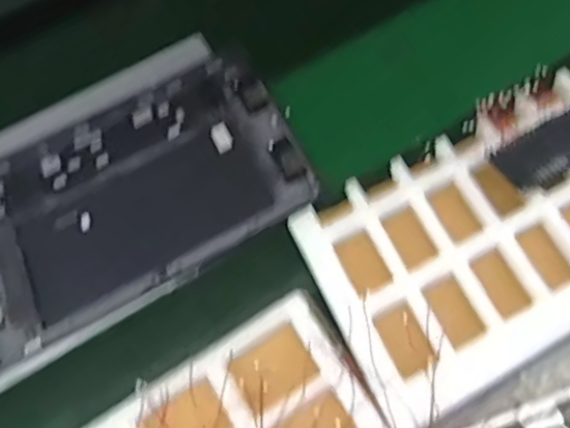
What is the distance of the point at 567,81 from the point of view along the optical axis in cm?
41.0

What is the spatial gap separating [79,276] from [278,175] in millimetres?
157

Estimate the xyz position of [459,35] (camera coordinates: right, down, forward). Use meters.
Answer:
(0.197, -0.201, 0.661)

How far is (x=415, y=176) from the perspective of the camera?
41.1cm

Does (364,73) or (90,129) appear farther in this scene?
(364,73)

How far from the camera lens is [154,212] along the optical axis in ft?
1.61

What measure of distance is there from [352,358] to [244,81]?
9.76 inches

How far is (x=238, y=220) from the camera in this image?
18.53 inches

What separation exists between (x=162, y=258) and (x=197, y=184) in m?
0.06

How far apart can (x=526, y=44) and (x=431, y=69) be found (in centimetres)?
12.0

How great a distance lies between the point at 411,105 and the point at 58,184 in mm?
407

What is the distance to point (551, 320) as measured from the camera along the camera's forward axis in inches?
14.31

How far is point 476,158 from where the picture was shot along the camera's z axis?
1.309 ft

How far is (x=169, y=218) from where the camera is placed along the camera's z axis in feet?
1.59

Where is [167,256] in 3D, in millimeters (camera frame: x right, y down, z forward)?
(-81, 29, 472)

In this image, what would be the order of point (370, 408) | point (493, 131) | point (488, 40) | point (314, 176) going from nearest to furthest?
1. point (370, 408)
2. point (493, 131)
3. point (314, 176)
4. point (488, 40)

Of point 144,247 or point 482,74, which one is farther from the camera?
point 482,74

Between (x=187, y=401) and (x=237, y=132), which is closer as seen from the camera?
(x=187, y=401)

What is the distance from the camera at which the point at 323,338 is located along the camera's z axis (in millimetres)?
379

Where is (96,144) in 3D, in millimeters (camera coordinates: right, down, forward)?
(-146, -58, 526)

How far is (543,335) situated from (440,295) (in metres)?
0.07

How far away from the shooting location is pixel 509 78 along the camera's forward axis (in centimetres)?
65.6

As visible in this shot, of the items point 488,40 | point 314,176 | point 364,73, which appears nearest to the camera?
point 314,176
